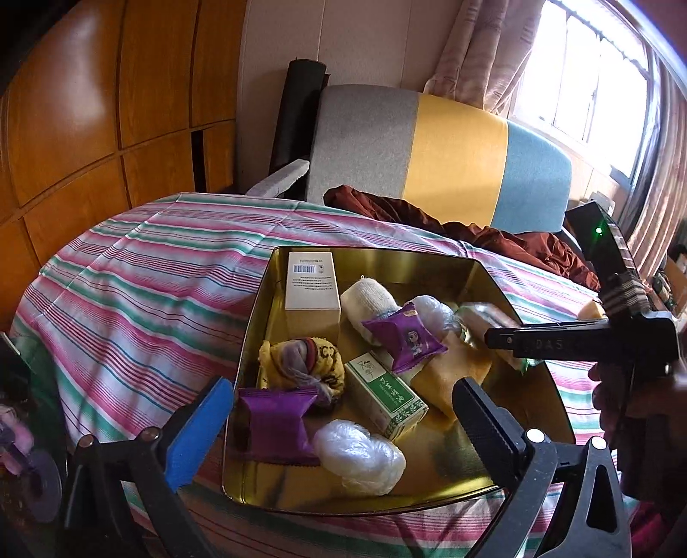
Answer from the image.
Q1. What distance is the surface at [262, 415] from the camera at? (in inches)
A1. Approximately 6.3 in.

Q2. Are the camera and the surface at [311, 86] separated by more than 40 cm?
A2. Yes.

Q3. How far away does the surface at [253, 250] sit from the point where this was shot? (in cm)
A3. Approximately 38.9 cm.

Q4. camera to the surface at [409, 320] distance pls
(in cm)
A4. Approximately 22.3 cm.

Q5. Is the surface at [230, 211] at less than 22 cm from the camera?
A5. No.

